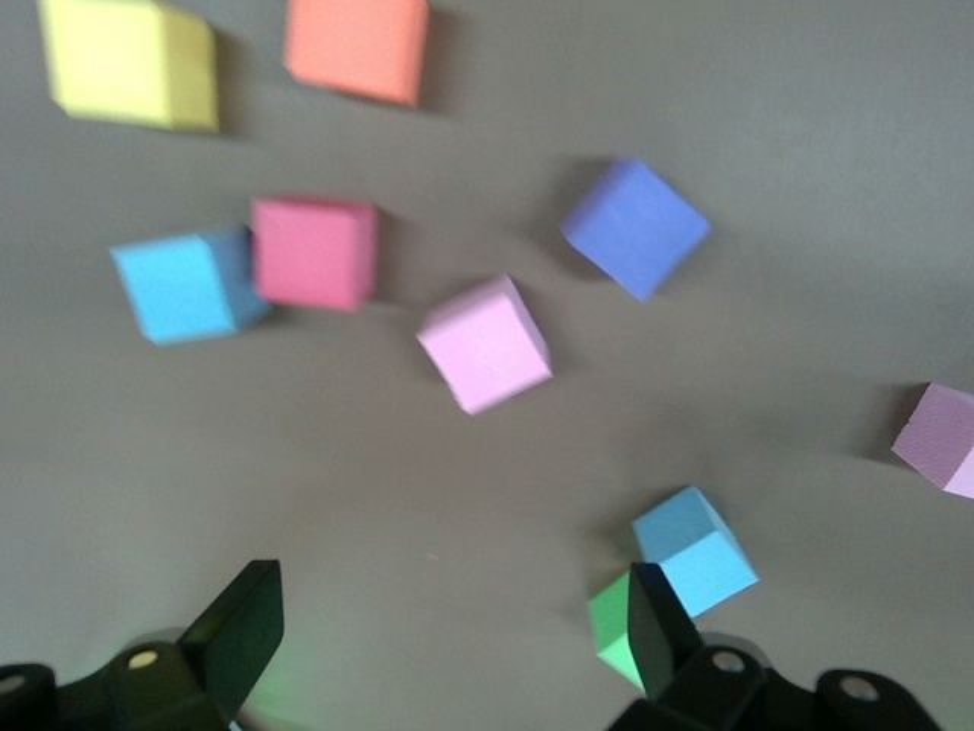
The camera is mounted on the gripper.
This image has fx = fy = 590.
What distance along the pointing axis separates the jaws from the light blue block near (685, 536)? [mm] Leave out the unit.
273

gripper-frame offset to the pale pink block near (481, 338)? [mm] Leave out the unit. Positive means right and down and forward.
3, -64, 220

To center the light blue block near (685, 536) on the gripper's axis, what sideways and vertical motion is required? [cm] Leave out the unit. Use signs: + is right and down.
15.6, 8.6

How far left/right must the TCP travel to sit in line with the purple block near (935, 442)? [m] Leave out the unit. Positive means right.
0.329

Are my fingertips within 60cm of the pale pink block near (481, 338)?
Yes

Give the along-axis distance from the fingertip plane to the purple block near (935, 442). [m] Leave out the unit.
0.258

